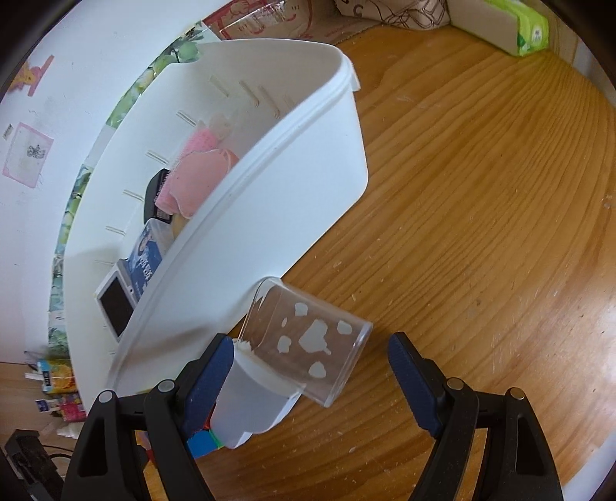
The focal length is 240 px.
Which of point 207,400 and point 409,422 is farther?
point 409,422

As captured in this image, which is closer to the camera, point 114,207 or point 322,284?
point 322,284

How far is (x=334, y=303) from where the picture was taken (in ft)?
0.437

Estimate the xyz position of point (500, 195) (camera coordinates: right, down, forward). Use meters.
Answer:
(0.112, -0.046, 0.103)

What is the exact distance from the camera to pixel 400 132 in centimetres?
13.2

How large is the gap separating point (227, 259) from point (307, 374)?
73 mm

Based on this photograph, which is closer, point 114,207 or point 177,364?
point 177,364

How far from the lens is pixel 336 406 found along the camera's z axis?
12.4 centimetres

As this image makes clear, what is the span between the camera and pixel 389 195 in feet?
0.426

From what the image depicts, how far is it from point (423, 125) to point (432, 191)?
0.173 feet

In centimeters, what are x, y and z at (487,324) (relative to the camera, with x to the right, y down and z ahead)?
(9.3, 2.8, 9.9)

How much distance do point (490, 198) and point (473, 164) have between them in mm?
24

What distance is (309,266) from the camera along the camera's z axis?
0.142 m

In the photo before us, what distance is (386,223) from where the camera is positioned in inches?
5.06

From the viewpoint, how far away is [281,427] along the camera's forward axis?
13.5cm

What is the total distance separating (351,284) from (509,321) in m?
0.095

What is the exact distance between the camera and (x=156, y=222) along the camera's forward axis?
171 millimetres

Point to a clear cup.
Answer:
(308, 347)
